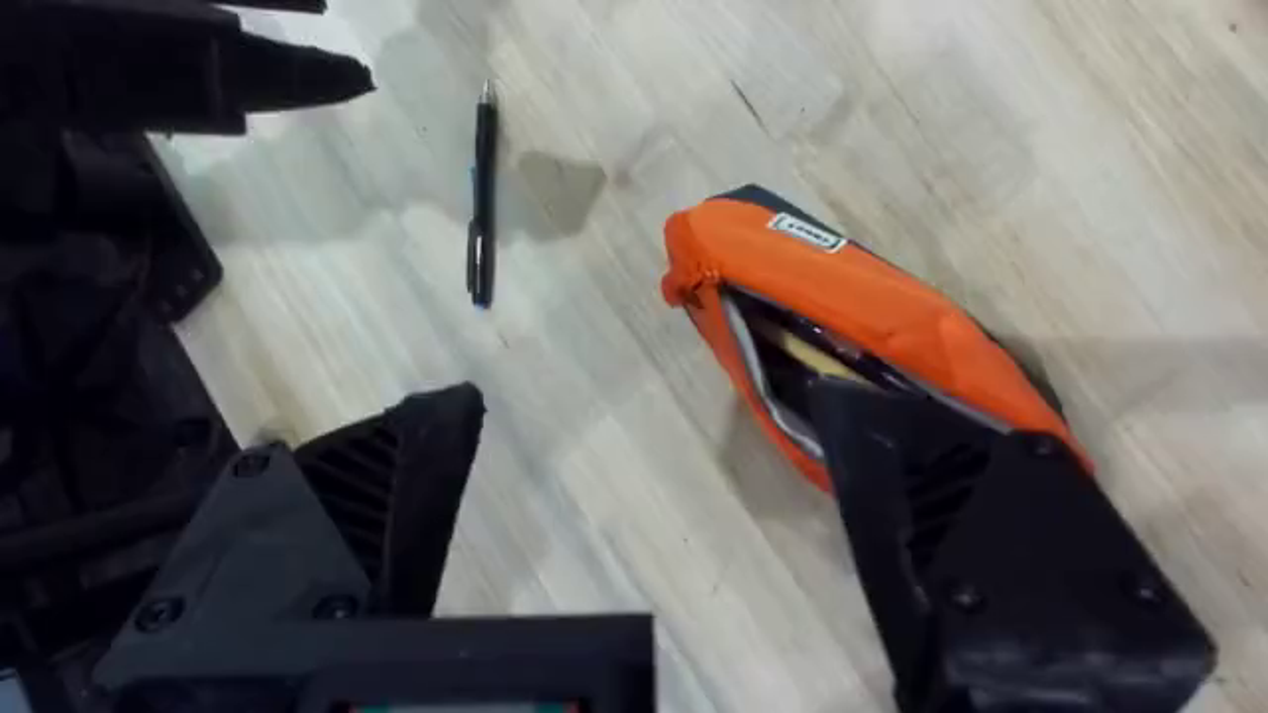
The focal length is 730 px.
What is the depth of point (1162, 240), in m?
0.35
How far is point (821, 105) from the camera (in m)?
0.40
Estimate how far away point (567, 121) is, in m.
0.45
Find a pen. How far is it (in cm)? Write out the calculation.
Pixel: (486, 109)
Edges: (480, 305), (484, 86)
Span in pixels = √((484 − 480)² + (305 − 86)²) = 219 px
Physical span ≈ 14.2 cm
Depth = focal length × physical span ÷ span in pixels = 730 × 14.2 ÷ 219 = 47.3 cm
